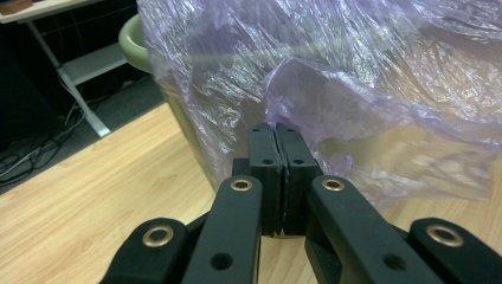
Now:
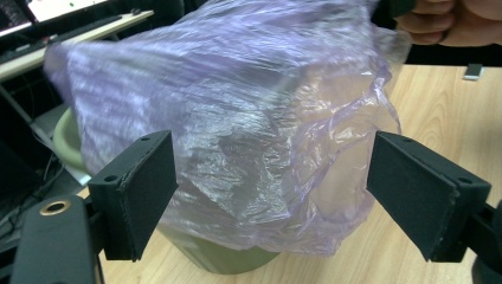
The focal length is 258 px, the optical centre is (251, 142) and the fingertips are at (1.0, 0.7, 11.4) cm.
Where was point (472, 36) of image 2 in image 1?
out of view
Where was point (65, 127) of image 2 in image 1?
[132, 28]
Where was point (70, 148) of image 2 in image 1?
[136, 44]
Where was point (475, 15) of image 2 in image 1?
out of view
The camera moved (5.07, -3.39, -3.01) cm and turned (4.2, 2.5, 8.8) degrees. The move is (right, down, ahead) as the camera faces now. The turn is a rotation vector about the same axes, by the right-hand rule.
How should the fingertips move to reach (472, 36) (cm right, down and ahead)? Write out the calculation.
Match in image 1: out of view, so can't triangulate
Estimated depth ≈ 21.5 cm
Right of the camera ≈ 18.7 cm
Down from the camera ≈ -8.9 cm
From the fingertips = (right, down, depth) - fingertips = (18.7, -8.9, 21.5) - (1.0, 0.7, 11.4) = (17.7, -9.6, 10.1) cm
Between the fingers? no
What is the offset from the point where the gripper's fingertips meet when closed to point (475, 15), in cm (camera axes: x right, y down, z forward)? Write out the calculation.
Match in image 1: out of view, so can't triangulate
Estimated depth ≈ 20.4 cm
Right of the camera ≈ 17.9 cm
Down from the camera ≈ -10.1 cm
From the fingertips = (right, down, depth) - fingertips = (17.9, -10.1, 20.4) - (1.0, 0.7, 11.4) = (16.9, -10.8, 9.0) cm
Between the fingers? no
